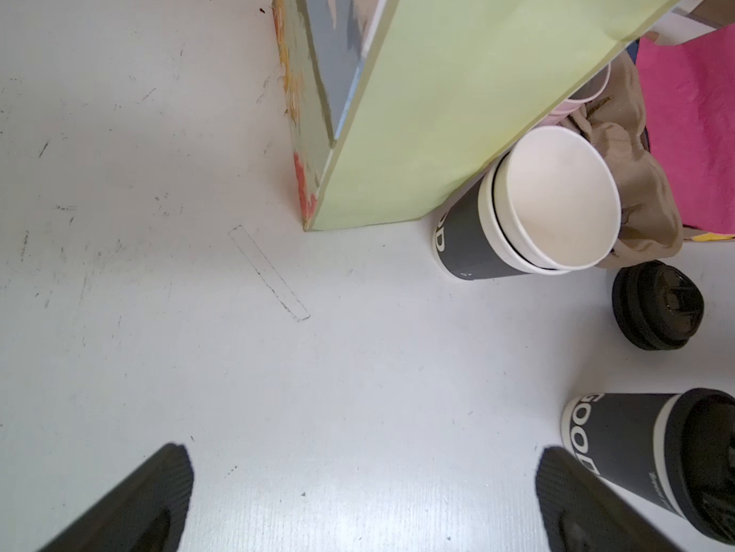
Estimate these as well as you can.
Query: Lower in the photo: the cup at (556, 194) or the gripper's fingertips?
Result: The gripper's fingertips
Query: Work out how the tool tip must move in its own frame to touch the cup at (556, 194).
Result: Right 12.4 centimeters, up 2.1 centimeters, forward 16.3 centimeters
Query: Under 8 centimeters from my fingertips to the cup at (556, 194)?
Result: No
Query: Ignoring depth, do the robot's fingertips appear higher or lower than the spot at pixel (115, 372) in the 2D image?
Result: Lower
